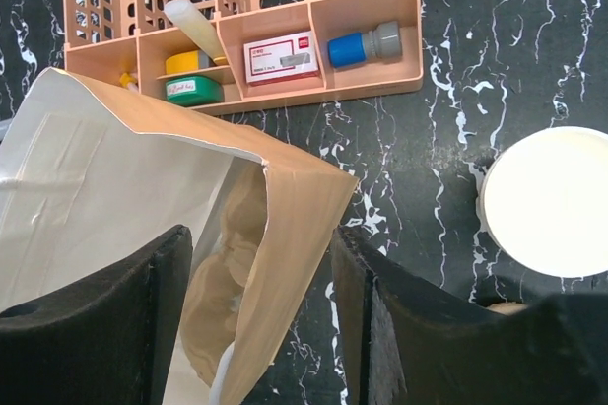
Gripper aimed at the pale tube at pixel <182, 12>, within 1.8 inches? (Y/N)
N
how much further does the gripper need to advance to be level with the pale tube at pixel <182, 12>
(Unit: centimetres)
about 23.2 centimetres
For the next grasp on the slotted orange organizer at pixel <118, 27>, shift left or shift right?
left
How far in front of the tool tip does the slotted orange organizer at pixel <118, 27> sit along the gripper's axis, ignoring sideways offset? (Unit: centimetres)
about 37.1 centimetres
